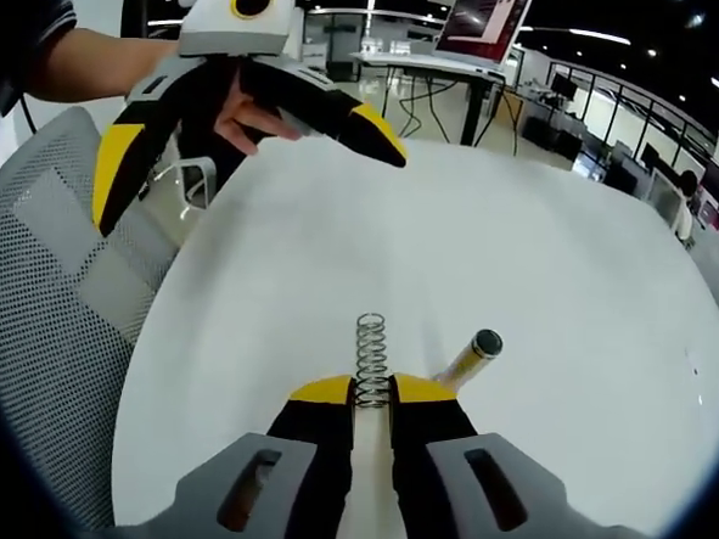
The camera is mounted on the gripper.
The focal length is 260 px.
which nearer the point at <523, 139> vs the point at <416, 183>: point at <416, 183>
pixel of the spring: <372, 341>
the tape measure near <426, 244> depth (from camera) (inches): No tape measure visible
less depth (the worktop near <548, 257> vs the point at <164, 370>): point at <164, 370>
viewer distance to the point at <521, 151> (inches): 117.9
